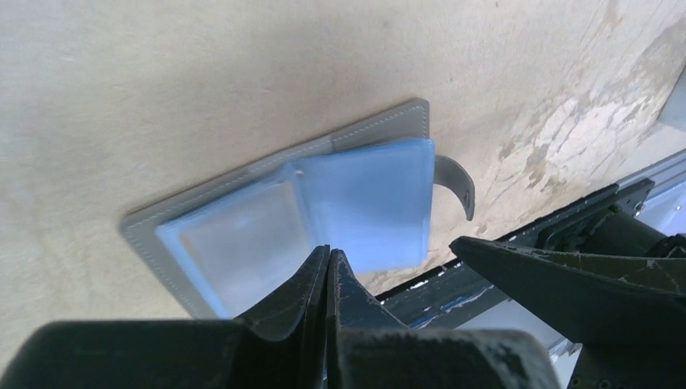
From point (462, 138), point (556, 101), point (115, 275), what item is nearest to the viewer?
point (115, 275)

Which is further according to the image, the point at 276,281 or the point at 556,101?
the point at 556,101

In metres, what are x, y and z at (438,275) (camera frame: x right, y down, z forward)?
(0.081, 0.070, 0.311)

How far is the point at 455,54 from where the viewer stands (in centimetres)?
18.4

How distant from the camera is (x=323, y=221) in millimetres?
191

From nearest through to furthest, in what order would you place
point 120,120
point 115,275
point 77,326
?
1. point 77,326
2. point 120,120
3. point 115,275

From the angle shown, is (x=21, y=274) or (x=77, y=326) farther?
(x=21, y=274)

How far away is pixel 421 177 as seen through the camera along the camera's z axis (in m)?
0.178

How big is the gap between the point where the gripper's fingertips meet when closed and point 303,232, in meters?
0.047

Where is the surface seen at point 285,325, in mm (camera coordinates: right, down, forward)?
(-13, 26, 72)

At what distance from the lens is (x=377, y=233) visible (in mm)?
201

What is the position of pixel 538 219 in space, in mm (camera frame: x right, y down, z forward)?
(195, 22, 355)

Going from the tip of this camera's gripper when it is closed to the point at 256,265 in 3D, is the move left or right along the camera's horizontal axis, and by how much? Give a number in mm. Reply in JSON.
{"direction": "left", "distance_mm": 41}

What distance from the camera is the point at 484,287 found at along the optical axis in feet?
1.208

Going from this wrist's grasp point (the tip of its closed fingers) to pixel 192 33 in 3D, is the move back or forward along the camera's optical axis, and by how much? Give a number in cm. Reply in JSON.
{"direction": "back", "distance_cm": 2.6}

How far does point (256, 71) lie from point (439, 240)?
201mm

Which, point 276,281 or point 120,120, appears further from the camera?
point 276,281

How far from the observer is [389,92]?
0.177 metres

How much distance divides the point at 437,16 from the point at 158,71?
0.126 meters

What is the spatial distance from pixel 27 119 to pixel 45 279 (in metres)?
0.073

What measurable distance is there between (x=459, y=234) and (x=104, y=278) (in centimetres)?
24.8

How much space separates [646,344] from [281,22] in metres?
0.190

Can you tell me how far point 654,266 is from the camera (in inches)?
4.92

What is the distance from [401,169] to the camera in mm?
174

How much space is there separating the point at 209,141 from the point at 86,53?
0.162 feet

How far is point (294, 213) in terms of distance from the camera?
181mm

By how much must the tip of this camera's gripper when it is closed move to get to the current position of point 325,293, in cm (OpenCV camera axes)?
(0.1, 0.4, -4.7)
